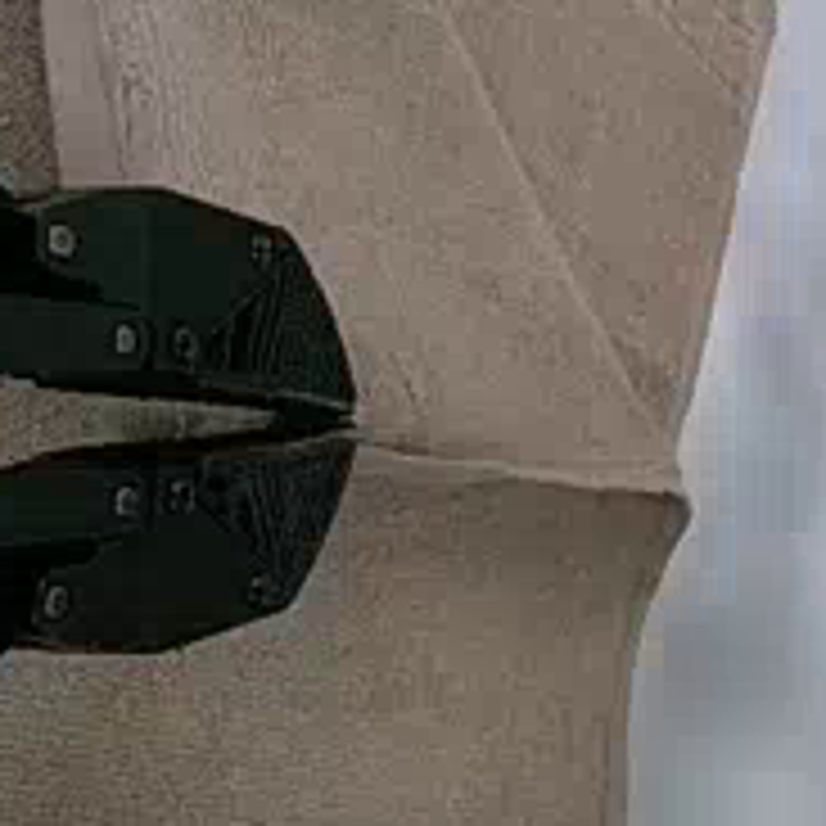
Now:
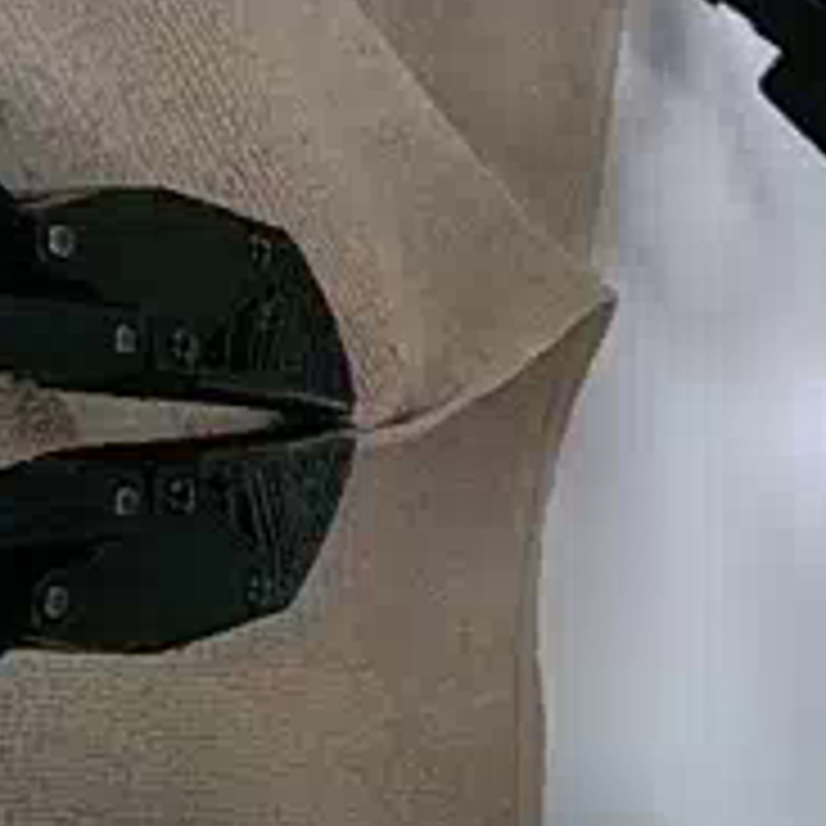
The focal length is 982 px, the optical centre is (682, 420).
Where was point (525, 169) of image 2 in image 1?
[651, 304]
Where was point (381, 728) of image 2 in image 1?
[494, 787]
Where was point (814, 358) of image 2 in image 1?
out of view
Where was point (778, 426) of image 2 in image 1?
out of view
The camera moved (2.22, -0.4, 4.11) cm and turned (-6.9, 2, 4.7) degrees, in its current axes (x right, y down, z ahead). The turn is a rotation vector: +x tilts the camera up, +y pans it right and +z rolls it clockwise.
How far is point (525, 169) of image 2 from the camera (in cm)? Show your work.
In image 1: (651, 304)
Lens distortion: small
Without the rotation = (651, 304) rotated by (6.9, -2, -4.7) degrees = (601, 186)
Shift in x = 601 - 525 = 76 px
Pixels from centre = 601 - 682 = -81 px
Depth = (focal length * move right - pixels from centre * move ahead) / shift = (982 * 2.22 - (-81) * 4.11) / 76 = (2180.04 - (-332.91)) / 76 = 2512.95 / 76 = 33.1 cm
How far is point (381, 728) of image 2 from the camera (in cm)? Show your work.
In image 1: (494, 787)
Lens distortion: small
Without the rotation = (494, 787) rotated by (6.9, -2, -4.7) degrees = (491, 674)
Shift in x = 491 - 381 = 110 px
Pixels from centre = 491 - 682 = -191 px
Depth = (focal length * move right - pixels from centre * move ahead) / shift = (982 * 2.22 - (-191) * 4.11) / 110 = (2180.04 - (-785.01)) / 110 = 2965.05 / 110 = 27.0 cm
